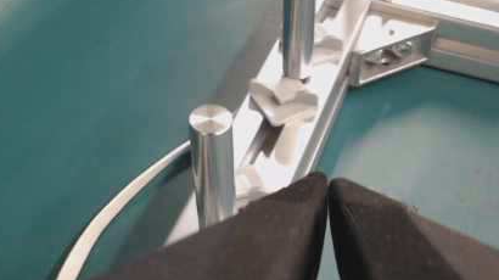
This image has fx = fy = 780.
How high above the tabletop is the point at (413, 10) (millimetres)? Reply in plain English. Measured up from the tabletop, the point at (413, 10) is at 27 millimeters.
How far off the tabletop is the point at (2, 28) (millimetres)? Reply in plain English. Relative to the tabletop, the height of the point at (2, 28) is 0 millimeters.
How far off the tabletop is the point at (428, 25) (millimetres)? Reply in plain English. The point at (428, 25) is 23 millimeters above the tabletop.
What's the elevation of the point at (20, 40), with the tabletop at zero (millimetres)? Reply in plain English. Relative to the tabletop, the height of the point at (20, 40) is 0 millimeters.
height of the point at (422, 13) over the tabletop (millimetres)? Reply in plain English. Relative to the tabletop, the height of the point at (422, 13) is 27 millimeters.
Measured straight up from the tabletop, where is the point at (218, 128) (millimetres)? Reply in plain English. Measured up from the tabletop, the point at (218, 128) is at 73 millimeters.
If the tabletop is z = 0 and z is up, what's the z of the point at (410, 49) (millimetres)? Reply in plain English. Relative to the tabletop, the height of the point at (410, 49) is 16 millimeters.
